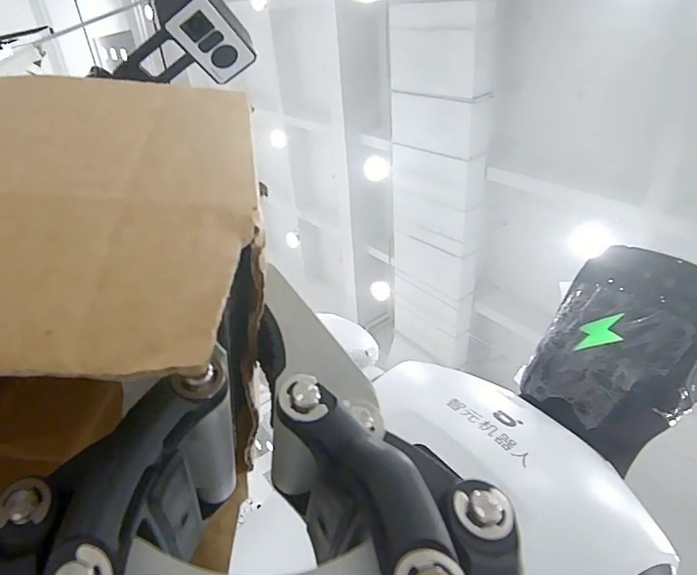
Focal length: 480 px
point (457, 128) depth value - 440.9 centimetres
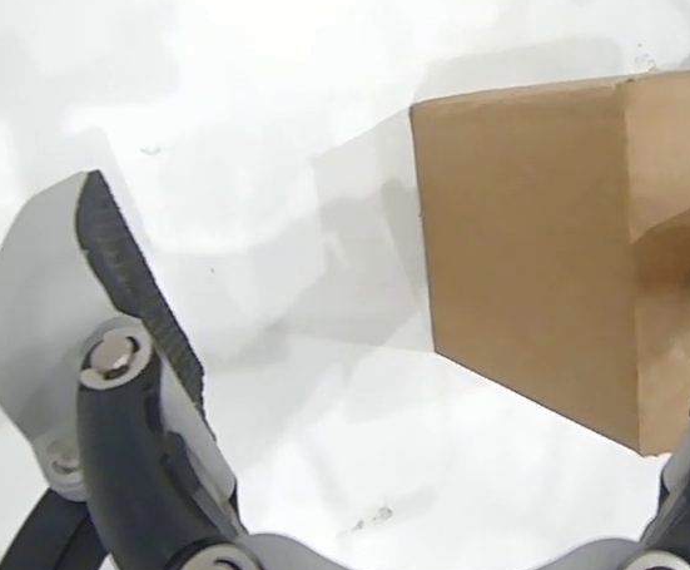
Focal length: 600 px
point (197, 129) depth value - 15.3 centimetres
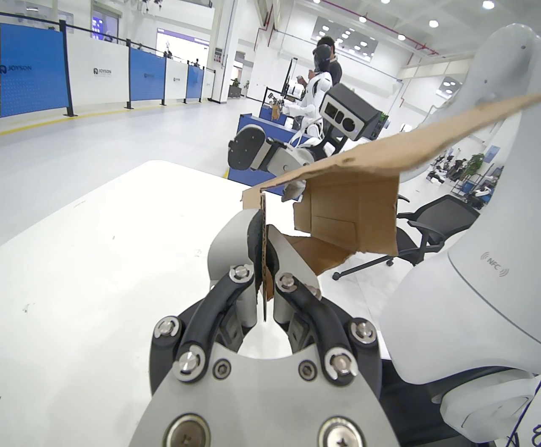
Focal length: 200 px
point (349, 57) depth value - 574.7 centimetres
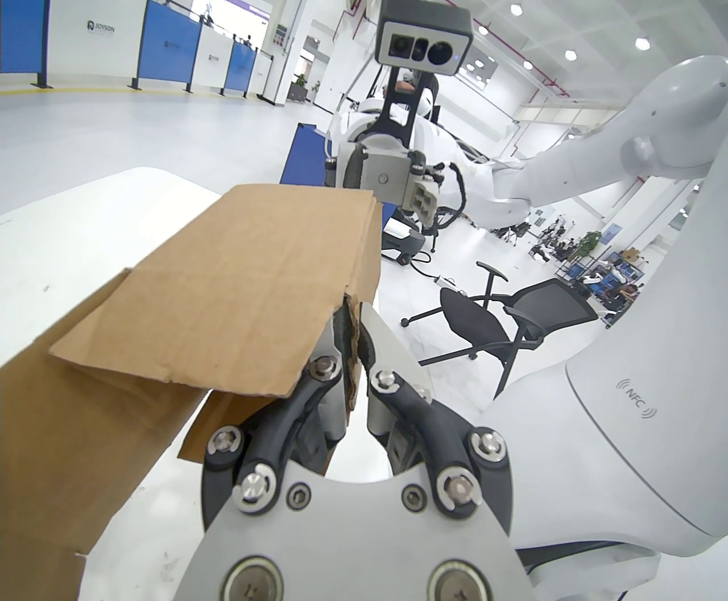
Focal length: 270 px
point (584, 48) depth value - 426.9 centimetres
